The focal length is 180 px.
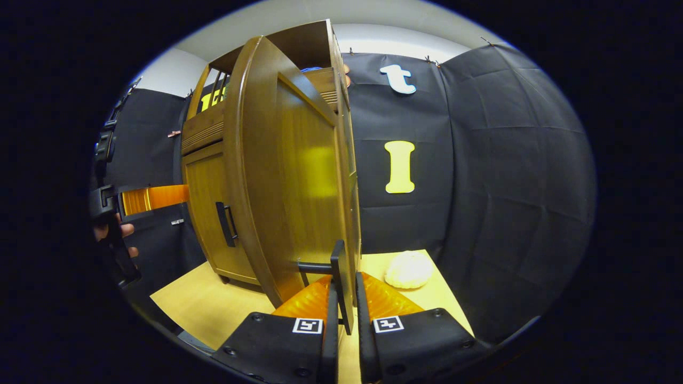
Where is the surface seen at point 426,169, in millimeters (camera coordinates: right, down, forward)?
(459, -167, 856)

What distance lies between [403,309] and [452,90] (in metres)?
1.199

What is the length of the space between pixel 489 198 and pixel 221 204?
1.065m

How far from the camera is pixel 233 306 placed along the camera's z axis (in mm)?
407

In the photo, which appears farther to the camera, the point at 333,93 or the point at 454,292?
the point at 454,292

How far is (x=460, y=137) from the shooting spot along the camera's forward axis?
753mm

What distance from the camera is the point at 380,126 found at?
0.810 metres

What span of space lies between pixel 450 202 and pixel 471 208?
0.174m

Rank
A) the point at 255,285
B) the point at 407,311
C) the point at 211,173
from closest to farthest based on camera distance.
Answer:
the point at 407,311, the point at 211,173, the point at 255,285

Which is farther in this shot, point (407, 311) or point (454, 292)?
point (454, 292)

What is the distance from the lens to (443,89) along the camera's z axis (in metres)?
0.750

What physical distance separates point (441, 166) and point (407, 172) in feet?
0.721

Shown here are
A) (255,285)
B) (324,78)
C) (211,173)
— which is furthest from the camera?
(255,285)

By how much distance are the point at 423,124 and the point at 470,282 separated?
3.554ft

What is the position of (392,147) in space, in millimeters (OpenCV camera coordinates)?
(260, -286, 831)

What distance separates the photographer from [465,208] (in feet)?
2.581

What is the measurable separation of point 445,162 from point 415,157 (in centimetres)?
20.5

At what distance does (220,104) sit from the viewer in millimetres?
331

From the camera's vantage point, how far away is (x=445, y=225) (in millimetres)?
937

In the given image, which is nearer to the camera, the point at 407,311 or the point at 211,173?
the point at 407,311

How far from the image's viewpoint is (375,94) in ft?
2.541

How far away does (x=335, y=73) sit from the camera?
0.294 meters

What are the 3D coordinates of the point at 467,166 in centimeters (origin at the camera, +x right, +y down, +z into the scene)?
(68.1, -18.6, 74.8)
